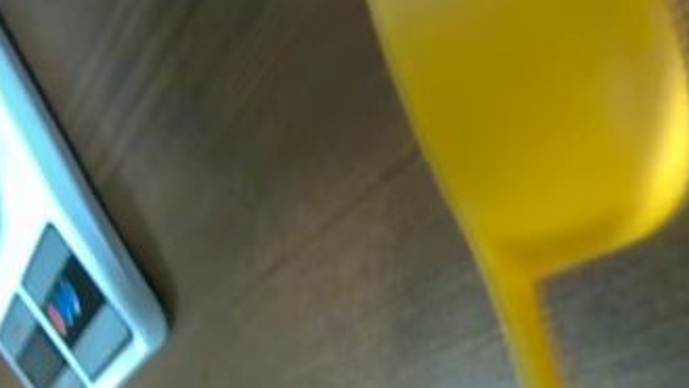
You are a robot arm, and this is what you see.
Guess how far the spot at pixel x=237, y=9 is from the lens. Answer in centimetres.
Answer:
Roughly 19.6 cm.
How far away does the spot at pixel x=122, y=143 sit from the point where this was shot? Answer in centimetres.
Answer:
Around 26.6 cm.
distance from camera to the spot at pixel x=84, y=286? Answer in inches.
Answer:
It's roughly 10.9 in from the lens.
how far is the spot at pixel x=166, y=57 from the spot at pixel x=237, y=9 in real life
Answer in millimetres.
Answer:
Somewhere around 42 mm.
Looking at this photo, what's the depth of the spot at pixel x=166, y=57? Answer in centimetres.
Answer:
Depth: 22.8 cm.
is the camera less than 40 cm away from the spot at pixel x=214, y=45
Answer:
yes
